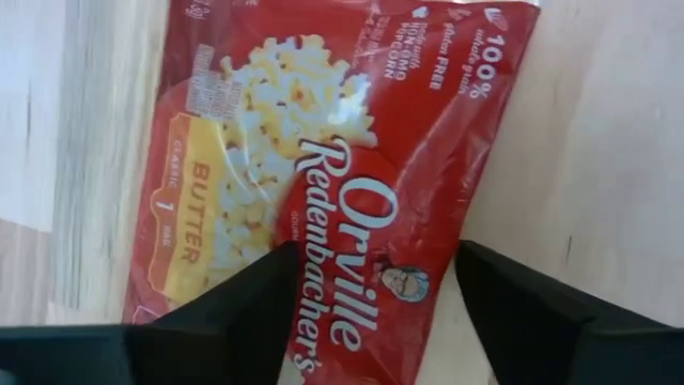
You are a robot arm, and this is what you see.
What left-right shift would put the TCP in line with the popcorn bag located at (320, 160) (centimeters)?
1.7 cm to the left
